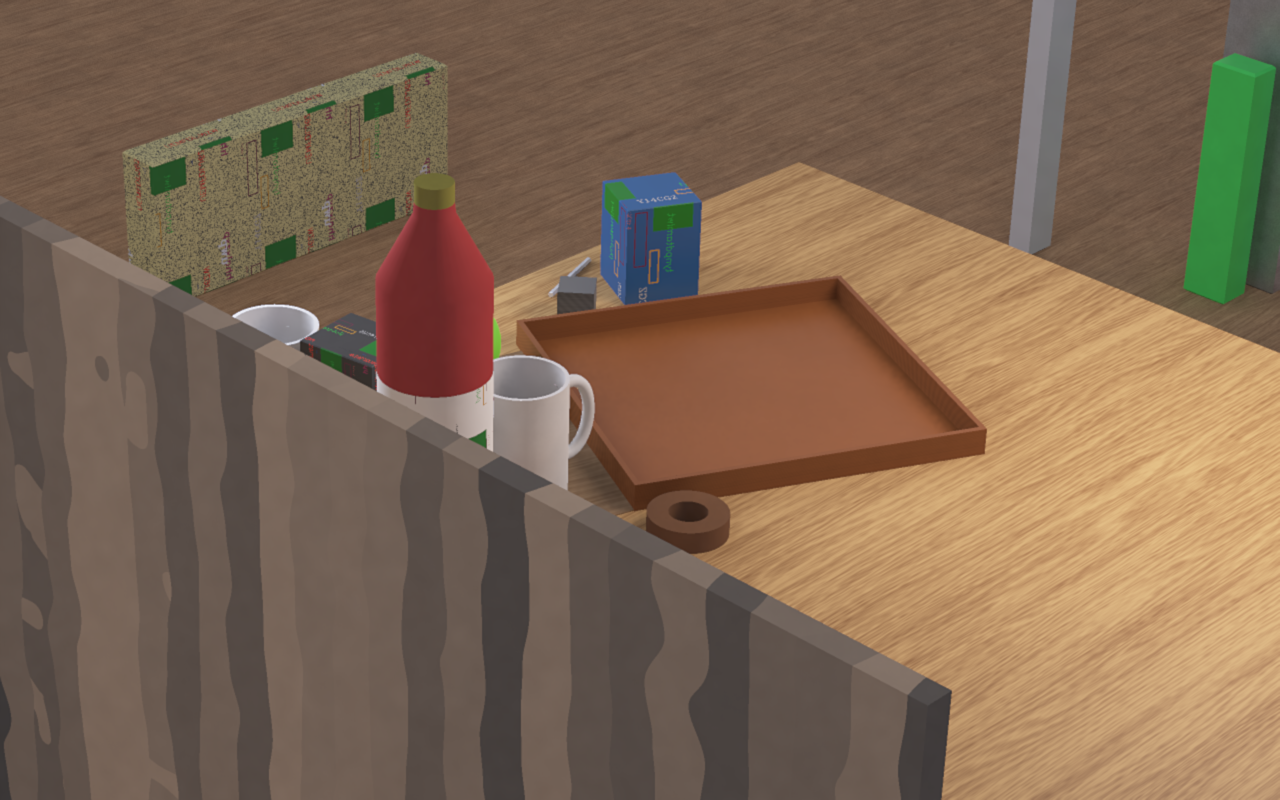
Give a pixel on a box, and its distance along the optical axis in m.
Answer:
[650, 238], 2.639 m

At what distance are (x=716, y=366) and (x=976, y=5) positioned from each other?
3.228 metres

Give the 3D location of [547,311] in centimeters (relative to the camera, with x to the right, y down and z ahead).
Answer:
(-8.4, -8.0, 264.9)

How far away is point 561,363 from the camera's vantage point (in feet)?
8.381

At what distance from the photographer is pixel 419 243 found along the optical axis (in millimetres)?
2136

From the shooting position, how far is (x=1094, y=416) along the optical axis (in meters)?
2.504

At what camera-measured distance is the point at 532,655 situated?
1.730 meters

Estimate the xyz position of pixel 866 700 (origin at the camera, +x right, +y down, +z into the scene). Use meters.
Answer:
(0.119, 0.158, 1.537)

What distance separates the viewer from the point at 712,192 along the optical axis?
484.2cm

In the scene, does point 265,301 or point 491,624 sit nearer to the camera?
point 491,624

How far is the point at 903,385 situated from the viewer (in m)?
2.537

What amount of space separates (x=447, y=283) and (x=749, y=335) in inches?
20.99

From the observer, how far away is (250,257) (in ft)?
14.754

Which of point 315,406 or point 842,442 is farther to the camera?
point 842,442

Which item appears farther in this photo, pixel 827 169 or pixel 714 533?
pixel 827 169

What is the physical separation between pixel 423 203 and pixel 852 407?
0.523 m

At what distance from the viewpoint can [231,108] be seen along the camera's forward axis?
5094mm

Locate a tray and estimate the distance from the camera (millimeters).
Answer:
[751,390], 2521 millimeters

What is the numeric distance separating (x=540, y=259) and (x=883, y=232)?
182.3cm
